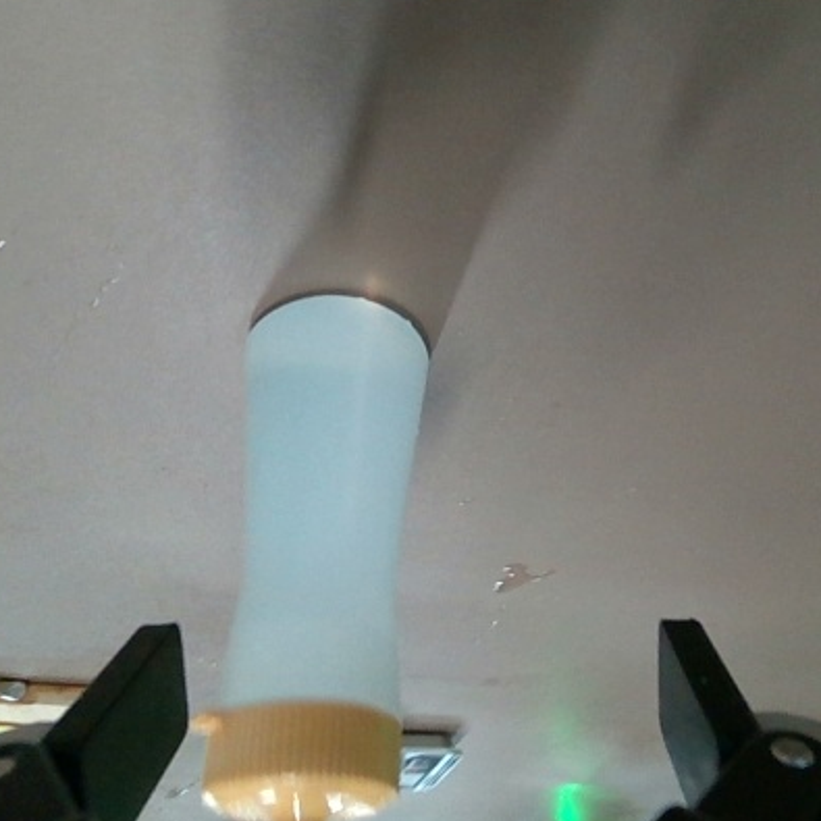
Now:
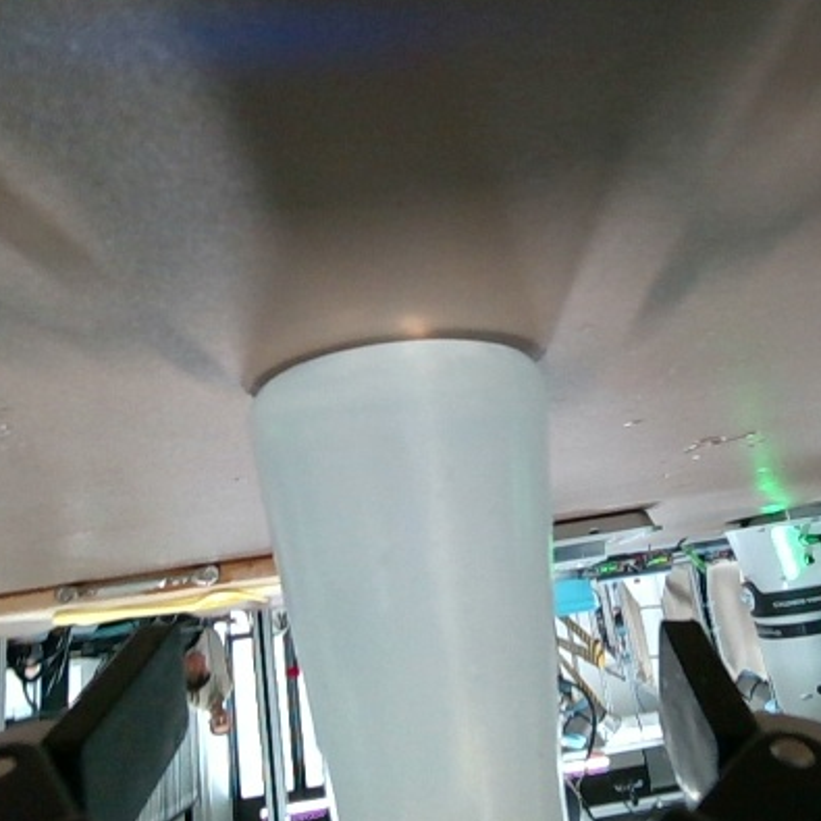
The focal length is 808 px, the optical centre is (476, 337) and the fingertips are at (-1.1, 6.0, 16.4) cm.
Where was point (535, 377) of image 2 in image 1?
[426, 366]
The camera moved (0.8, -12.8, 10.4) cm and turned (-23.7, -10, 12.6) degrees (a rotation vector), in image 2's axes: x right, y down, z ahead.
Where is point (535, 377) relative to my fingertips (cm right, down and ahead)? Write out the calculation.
In image 1: (426, 366)
Lens distortion: small
Corrected for the turn = (426, 366) rotated by (23.7, 10, -12.6) degrees = (539, 13)
Parallax in y = 13 − 377 = -364 px
Pixels from centre = 13 − 337 = -324 px
Depth = (focal length × move down − pixels from centre × move ahead) / parallax = (808 × (-12.8) − (-324) × 10.4) / (-364) = (-10342.4 − (-3369.6)) / (-364) = -6972.8 / (-364) = 19.2 cm
Right of the camera = (x − centre x) × depth / focal length = (535 − 476) × 19.2 / 808 = 1.4 cm
Down from the camera = (y − centre y) × depth / focal length = (377 − 337) × 19.2 / 808 = 1.0 cm
From the fingertips = (right, down, depth) − fingertips = (1.4, 1.0, 19.2) − (-1.1, 6.0, 16.4) = (2.5, -5.0, 2.8) cm
Between the fingers? no
